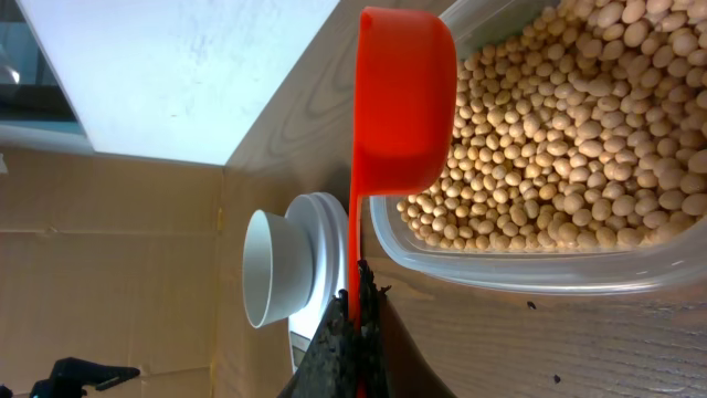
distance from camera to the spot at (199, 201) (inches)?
43.6 inches
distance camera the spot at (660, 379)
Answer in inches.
5.6 inches
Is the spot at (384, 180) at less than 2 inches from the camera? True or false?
False
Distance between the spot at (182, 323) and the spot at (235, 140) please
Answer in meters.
0.550 meters
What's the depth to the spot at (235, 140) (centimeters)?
92.6 centimeters
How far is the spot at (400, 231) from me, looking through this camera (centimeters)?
19.3 centimeters
